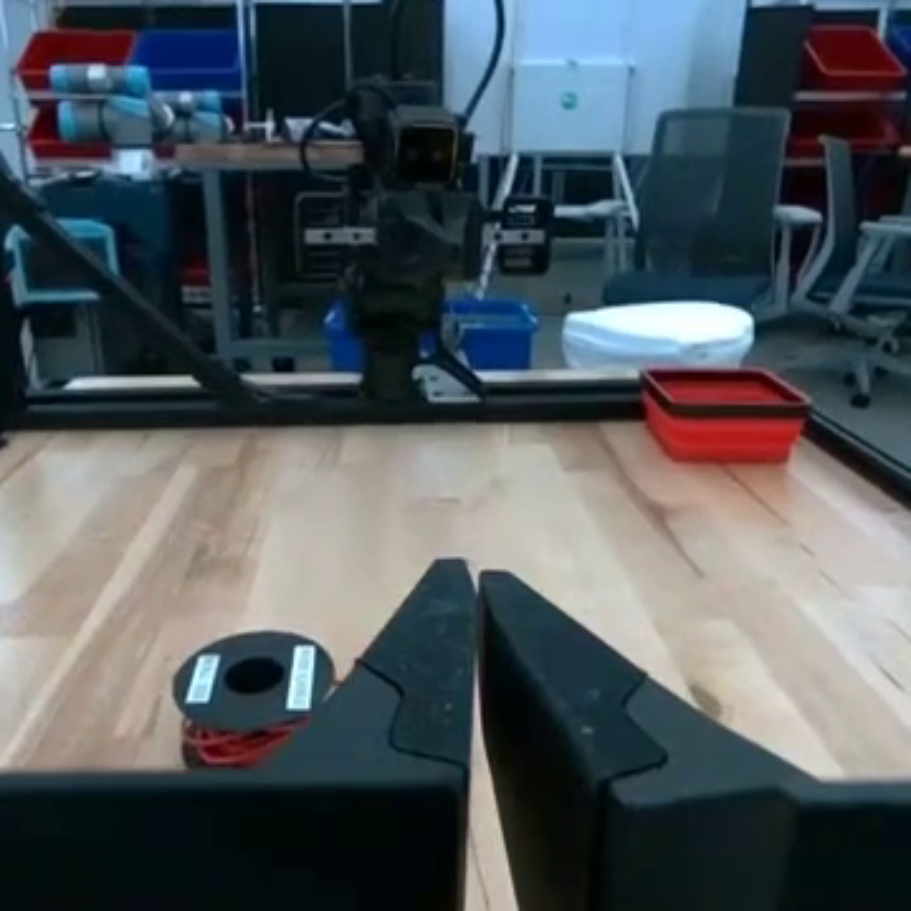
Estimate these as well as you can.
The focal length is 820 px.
> Measure the sideways offset of the spool at <251, 684> from the jaws. In centimetres, please. Answer in JSON. Count right as positive.
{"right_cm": -7.4}
> To line the tool tip up with the spool at <251, 684>, do you move up or down in the image? Answer in JSON.
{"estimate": "down"}
> In the direction the gripper is pointing, how far off is the spool at <251, 684>? In centimetres, please. Answer in JSON.
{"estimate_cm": 19.6}
